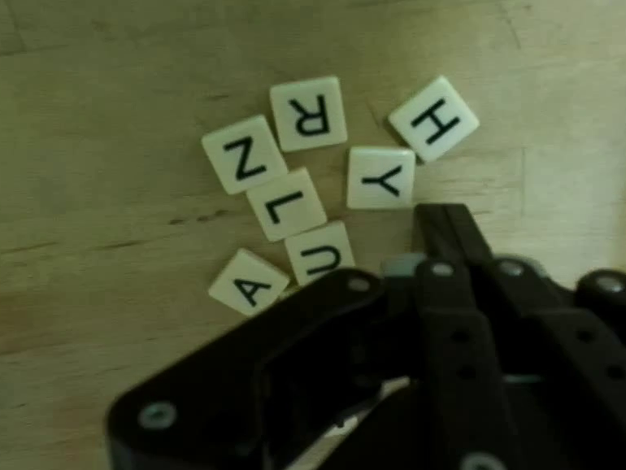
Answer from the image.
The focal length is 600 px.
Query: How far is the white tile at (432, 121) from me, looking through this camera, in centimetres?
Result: Its depth is about 16.4 centimetres.
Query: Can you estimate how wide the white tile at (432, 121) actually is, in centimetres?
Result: 1.9 centimetres wide.
